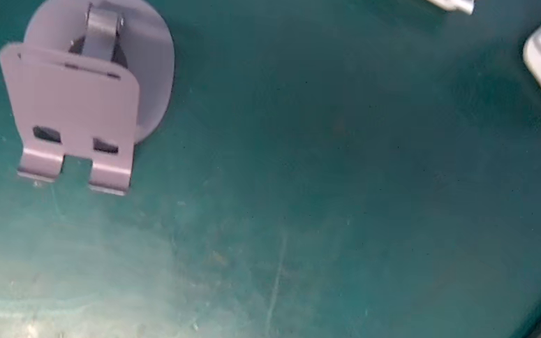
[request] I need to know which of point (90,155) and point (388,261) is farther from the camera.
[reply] point (388,261)
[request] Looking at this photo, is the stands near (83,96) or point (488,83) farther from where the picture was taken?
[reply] point (488,83)
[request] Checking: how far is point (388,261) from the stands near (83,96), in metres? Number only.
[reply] 0.190
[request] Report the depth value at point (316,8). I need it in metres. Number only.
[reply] 0.285
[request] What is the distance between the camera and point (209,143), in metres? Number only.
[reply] 0.265
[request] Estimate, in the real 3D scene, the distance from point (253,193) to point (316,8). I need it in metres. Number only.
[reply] 0.107
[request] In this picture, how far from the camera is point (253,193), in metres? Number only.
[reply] 0.268
